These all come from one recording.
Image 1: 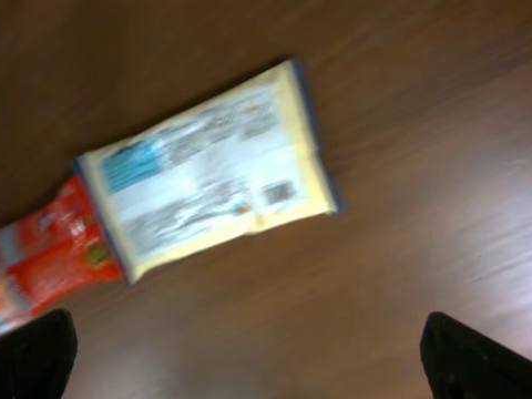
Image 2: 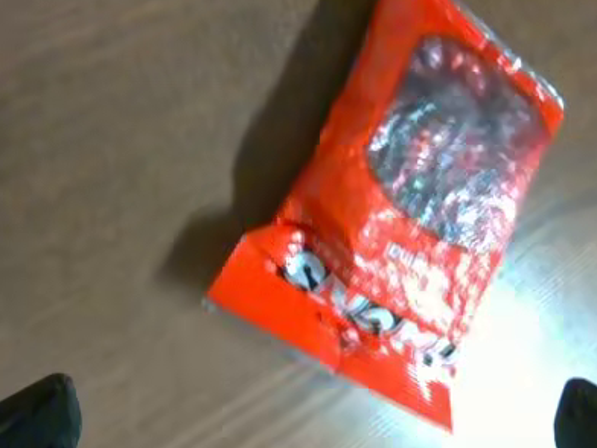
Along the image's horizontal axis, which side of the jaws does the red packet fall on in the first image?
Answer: left
